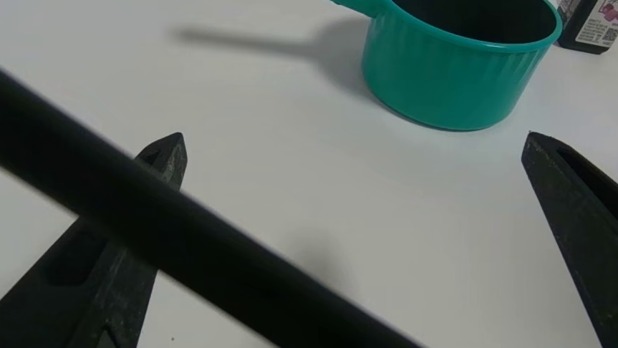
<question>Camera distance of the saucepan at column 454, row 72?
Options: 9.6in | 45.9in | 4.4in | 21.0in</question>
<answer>9.6in</answer>
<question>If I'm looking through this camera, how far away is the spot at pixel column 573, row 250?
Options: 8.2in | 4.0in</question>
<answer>4.0in</answer>
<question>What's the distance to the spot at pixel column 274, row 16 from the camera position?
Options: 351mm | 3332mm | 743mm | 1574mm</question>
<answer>351mm</answer>
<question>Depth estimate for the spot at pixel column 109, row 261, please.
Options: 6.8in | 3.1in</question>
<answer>3.1in</answer>
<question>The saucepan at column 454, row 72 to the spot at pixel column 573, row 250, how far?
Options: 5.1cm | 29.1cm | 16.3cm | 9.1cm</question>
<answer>16.3cm</answer>
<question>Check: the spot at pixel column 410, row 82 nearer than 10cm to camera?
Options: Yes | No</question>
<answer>No</answer>
